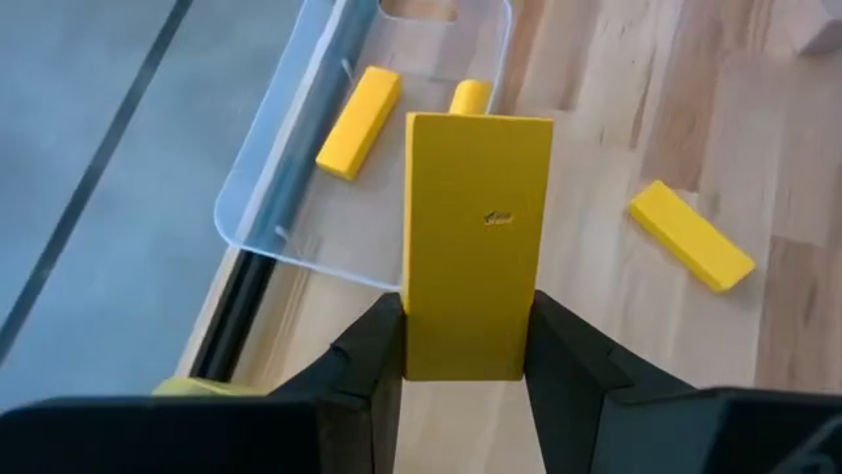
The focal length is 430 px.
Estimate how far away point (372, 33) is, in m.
0.365
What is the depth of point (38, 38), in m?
1.796
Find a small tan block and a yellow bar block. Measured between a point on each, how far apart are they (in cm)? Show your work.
Small tan block: pixel (820, 26), depth: about 28.3 cm
Yellow bar block: pixel (349, 142), depth: about 31.7 cm
Gap across the image: about 32.8 cm
Depth gap = 31.7 - 28.3 = 3.4 cm
Total distance = sqrt(gap across the image^2 + depth gap^2) = sqrt(32.8^2 + 3.4^2) = 33.0 cm
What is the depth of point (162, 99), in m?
1.568
